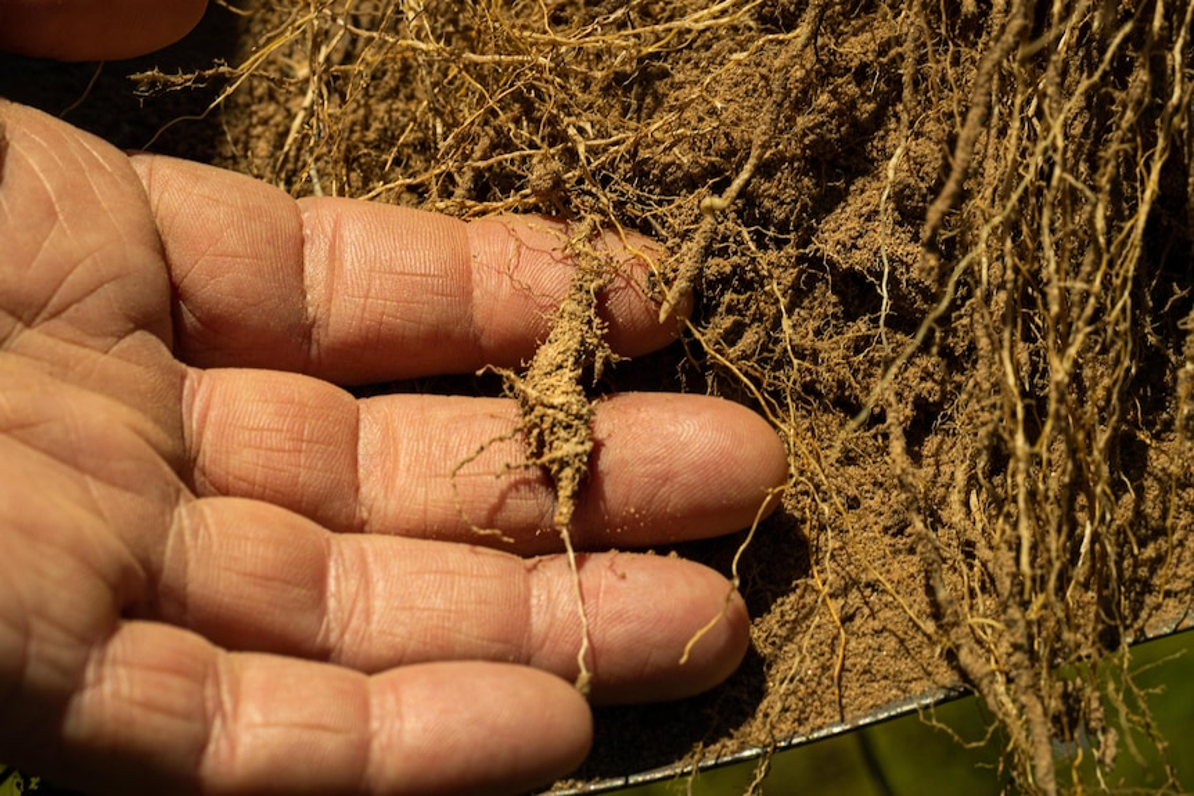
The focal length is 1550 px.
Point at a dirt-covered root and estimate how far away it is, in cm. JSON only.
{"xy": [565, 402], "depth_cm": 22.4}
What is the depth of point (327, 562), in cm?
21.3
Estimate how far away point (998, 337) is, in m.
0.228
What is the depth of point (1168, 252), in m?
0.235
